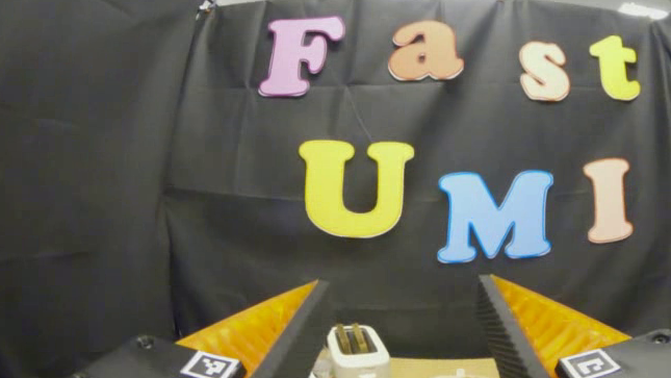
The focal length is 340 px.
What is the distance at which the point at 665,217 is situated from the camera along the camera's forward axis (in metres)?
0.581

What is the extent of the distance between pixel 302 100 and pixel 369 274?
2.286ft

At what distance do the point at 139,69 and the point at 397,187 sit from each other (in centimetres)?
102.2

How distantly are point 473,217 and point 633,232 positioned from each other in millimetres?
503

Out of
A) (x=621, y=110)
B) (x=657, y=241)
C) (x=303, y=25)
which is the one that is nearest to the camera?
(x=657, y=241)

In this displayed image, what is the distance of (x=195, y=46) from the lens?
1220mm

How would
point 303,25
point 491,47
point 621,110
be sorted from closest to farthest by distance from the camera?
point 621,110 → point 491,47 → point 303,25

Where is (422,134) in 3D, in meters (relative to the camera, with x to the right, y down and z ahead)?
(0.275, -0.193, 1.010)

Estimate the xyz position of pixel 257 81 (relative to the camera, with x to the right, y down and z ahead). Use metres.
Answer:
(-0.305, -0.433, 1.154)

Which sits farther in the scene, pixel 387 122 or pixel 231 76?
pixel 231 76

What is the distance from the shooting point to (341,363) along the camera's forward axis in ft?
2.325

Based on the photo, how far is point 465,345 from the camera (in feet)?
3.256

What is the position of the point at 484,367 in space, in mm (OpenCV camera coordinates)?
(400, 648, 813)

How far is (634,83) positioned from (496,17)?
562 millimetres

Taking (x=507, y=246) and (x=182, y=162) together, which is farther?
(x=182, y=162)

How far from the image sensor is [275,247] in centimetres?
110.1

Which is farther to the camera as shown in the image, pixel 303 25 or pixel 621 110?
pixel 303 25

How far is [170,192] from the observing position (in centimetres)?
117.4

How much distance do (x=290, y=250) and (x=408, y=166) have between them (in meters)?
0.499

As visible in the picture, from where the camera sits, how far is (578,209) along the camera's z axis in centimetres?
81.0

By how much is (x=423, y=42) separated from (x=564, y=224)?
83.9 centimetres

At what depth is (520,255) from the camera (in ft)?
2.985

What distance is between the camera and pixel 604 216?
2.435 ft
